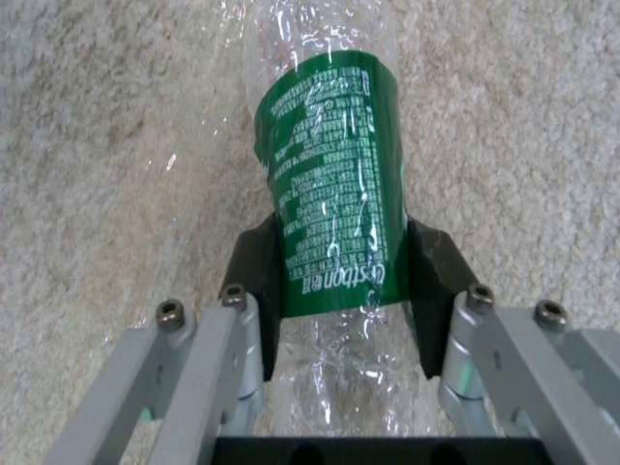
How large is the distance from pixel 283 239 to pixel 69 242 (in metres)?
0.12

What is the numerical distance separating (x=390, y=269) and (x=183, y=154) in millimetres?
109

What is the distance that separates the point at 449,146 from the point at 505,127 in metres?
0.03

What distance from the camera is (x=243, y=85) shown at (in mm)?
156

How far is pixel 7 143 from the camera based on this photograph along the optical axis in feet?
0.52

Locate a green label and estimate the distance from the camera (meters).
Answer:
(332, 214), 0.103 meters

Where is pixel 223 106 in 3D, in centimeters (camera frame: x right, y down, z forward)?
(-4.4, -4.7, 15.6)

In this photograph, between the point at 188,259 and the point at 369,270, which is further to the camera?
the point at 188,259

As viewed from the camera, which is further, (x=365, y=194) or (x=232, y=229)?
(x=232, y=229)

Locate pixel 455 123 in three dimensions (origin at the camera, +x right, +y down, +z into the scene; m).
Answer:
(0.068, -0.039, 0.149)

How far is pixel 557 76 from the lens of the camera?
0.15m

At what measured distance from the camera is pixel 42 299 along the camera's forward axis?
14.9 cm

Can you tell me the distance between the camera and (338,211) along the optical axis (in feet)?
0.34

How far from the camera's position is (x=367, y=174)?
0.10m

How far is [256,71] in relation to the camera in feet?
0.40

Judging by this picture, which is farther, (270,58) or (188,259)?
(188,259)

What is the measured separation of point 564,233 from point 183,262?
0.574 ft

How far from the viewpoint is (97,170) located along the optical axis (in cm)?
15.6
